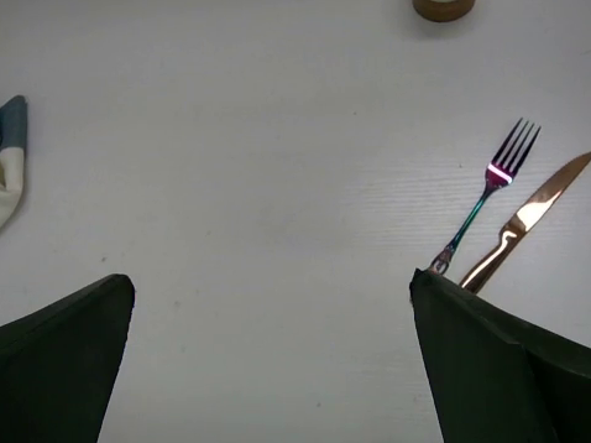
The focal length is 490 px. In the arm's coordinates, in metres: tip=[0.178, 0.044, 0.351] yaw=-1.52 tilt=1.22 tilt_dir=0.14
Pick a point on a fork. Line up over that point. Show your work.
Fork: at (484, 197)
Going straight down, the gripper lands at: (371, 351)
Offset right in the image ≈ 0.117 m
Offset up in the image ≈ 0.140 m
Image right, in the arm's axes = (cos(yaw), sin(yaw)) = (cos(-1.52), sin(-1.52)) = (0.051, -0.999)
Image up, in the arm's axes = (-sin(yaw), cos(yaw)) = (0.999, 0.051)
Move = offset right · image right + offset up · image up = 0.117 · (0.051, -0.999) + 0.140 · (0.999, 0.051) = (0.146, -0.110) m
New position = tip + move = (0.178, 0.044) + (0.146, -0.110) = (0.324, -0.066) m
Distance to move = √(0.146² + (-0.110)²) = 0.183 m
Lined up before the move (within 0.02 m)? 0.183 ≥ 0.02, so no
